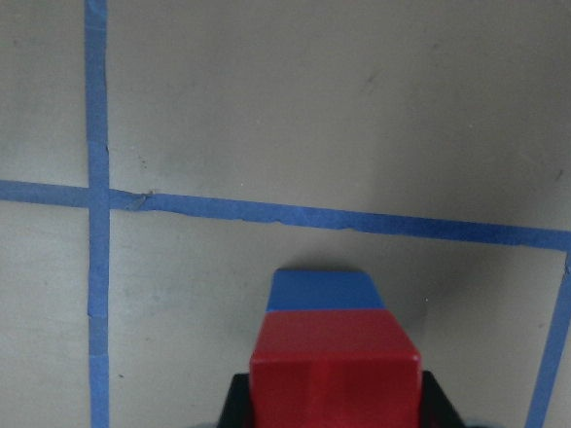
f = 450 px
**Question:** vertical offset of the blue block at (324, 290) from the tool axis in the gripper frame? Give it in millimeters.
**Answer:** up 30 mm

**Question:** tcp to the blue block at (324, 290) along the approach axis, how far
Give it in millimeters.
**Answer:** approx. 43 mm

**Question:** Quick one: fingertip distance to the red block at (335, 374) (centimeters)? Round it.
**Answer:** approx. 3 cm

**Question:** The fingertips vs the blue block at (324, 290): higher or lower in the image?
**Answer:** lower

